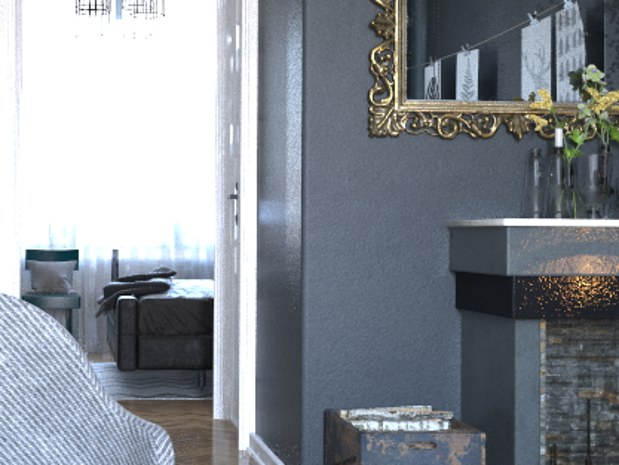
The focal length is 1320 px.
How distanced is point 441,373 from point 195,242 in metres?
5.65

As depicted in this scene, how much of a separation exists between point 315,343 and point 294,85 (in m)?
0.92

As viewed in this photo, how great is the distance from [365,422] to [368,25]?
137 centimetres

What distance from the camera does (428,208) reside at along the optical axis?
4.63m

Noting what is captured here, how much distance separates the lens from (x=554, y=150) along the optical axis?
14.8ft

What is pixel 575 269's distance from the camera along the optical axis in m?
4.08

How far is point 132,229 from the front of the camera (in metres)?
10.0

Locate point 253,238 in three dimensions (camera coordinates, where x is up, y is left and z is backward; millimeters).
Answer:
(-25, 242, -5624)

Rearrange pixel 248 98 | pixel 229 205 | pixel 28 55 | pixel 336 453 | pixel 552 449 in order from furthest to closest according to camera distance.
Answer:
pixel 28 55 → pixel 229 205 → pixel 248 98 → pixel 552 449 → pixel 336 453

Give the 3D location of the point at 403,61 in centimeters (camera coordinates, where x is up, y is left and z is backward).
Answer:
(59, -32, -458)

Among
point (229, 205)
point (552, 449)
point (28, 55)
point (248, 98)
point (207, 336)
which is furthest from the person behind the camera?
point (28, 55)

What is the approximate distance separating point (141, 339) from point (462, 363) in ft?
9.97

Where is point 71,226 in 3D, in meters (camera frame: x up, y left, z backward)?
(0.04, 1.82, -9.95)

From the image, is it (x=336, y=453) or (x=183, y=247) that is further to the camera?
(x=183, y=247)

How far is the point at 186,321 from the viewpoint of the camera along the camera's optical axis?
7.44 meters

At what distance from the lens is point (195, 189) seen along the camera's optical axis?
10.1 m

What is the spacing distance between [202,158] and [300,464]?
19.1ft

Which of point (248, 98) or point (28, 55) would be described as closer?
point (248, 98)

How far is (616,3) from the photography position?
4.73 m

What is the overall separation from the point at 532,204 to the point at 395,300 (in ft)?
1.87

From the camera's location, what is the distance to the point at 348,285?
4.57 meters

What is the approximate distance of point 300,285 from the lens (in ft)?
15.0

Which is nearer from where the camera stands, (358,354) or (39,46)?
(358,354)
